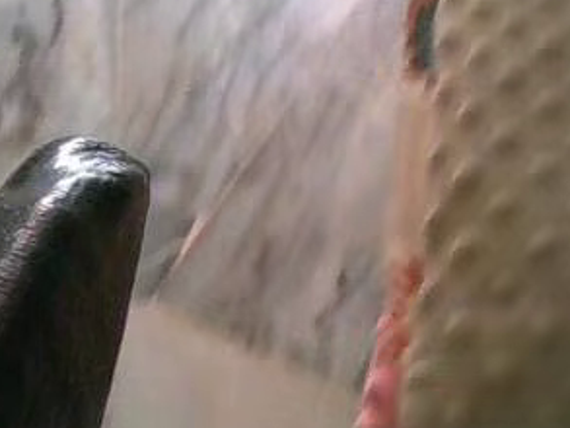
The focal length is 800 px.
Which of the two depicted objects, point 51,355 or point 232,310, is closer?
point 51,355

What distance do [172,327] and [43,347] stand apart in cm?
69.3

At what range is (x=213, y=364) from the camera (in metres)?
0.726

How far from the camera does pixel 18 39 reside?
100.0cm

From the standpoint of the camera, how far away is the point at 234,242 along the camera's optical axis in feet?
2.604

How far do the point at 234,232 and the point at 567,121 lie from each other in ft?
1.810

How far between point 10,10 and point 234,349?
1.893ft

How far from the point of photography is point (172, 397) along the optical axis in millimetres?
714

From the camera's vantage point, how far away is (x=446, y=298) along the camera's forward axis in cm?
26.0

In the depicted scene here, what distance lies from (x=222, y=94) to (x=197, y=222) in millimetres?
166

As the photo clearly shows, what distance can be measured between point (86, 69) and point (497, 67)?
739mm

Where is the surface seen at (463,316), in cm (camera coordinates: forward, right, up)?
(25.5, 5.8, -3.3)

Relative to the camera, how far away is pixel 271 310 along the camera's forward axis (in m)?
0.746

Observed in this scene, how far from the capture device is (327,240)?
77.6 centimetres

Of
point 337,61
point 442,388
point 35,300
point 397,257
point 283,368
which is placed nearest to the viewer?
point 35,300

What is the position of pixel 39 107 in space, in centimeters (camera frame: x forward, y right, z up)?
(93.2, -28.1, 12.3)

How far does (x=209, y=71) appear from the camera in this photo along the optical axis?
91.7 cm

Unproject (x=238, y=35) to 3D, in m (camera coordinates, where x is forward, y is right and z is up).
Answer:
(0.940, -0.055, 0.213)

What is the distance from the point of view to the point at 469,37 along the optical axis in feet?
1.014

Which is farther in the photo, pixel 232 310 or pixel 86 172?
pixel 232 310

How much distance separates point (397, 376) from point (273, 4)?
0.753m

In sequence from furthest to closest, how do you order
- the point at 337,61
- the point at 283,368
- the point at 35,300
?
the point at 337,61 > the point at 283,368 > the point at 35,300

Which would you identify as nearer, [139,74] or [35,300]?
[35,300]
